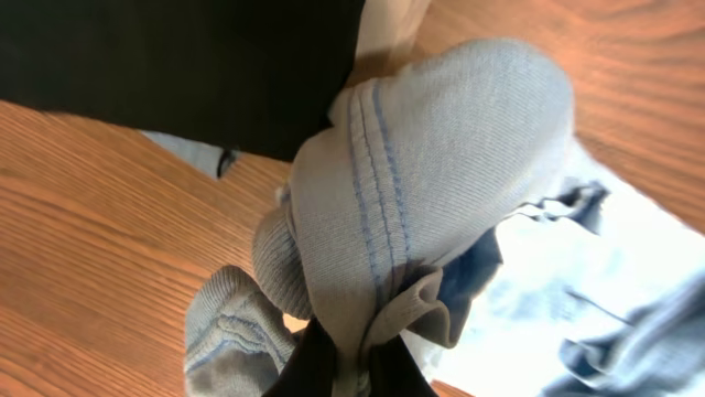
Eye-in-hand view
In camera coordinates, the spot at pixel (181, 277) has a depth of 26.5 centimeters.
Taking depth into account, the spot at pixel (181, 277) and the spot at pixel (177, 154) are 10.0 centimeters apart.
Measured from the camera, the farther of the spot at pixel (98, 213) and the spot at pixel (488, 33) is the spot at pixel (98, 213).
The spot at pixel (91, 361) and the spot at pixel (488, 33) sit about 38.5 centimeters from each other.
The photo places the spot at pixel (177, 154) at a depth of 21.8 centimeters.
